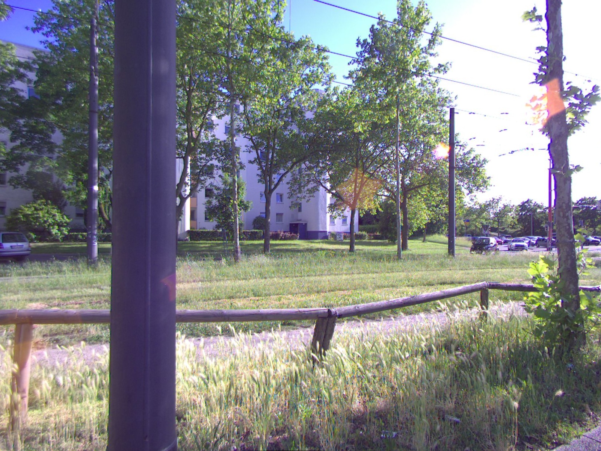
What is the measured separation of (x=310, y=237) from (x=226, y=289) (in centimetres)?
3729

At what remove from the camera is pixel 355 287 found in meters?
9.00

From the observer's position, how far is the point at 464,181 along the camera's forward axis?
3382 cm

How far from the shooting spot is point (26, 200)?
35.5 meters

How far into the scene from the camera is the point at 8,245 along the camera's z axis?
56.6ft

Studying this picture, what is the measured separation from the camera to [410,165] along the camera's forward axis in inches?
1311

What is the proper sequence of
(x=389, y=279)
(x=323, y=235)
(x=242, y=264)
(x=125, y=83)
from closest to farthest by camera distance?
1. (x=125, y=83)
2. (x=389, y=279)
3. (x=242, y=264)
4. (x=323, y=235)

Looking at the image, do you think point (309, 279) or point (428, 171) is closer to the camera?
point (309, 279)

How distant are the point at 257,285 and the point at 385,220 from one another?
4172cm

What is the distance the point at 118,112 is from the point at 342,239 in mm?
43561

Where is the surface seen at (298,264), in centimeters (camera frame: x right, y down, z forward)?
(-6, 136, 1325)

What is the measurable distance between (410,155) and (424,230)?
1429 inches

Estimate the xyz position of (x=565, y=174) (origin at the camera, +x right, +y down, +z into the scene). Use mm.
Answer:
(3152, -583, 4491)

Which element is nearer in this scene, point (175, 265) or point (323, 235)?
point (175, 265)

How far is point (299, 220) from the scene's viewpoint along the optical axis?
2053 inches

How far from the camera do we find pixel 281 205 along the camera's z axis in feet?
175

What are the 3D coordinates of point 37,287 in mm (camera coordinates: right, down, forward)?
(-5998, 1363, 8261)

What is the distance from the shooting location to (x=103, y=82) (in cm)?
182

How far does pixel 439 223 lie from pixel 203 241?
50.7m

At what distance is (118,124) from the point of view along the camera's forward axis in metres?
1.76

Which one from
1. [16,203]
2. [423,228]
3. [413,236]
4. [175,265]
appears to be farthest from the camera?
[423,228]

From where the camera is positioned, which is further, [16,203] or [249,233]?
[249,233]

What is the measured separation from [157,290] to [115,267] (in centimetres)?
575
